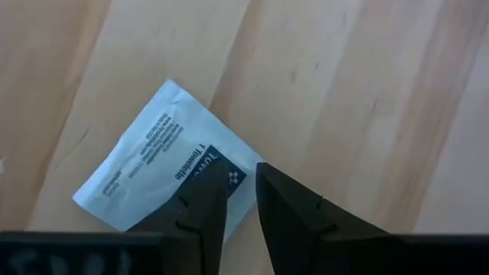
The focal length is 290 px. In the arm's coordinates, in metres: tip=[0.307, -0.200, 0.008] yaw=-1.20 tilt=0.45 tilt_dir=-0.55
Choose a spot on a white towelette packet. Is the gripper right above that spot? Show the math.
White towelette packet: at (156, 164)
Where the gripper would land: (237, 173)
Gap right in the image ≈ -0.031 m
Gap up in the image ≈ 0.006 m
Image right, in the arm's axes = (cos(yaw), sin(yaw)) = (cos(-1.20), sin(-1.20)) = (0.362, -0.932)
Image up, in the arm's axes = (-sin(yaw), cos(yaw)) = (0.932, 0.362)
Move = gap right × image right + gap up × image up = -0.031 × (0.362, -0.932) + 0.006 × (0.932, 0.362) = (-0.006, 0.031) m
New position = tip + move = (0.307, -0.200) + (-0.006, 0.031) = (0.301, -0.169) m
Distance to move = √((-0.006)² + 0.031²) = 0.032 m
Lined up (within 0.02 m)? 0.032 ≥ 0.02, so no
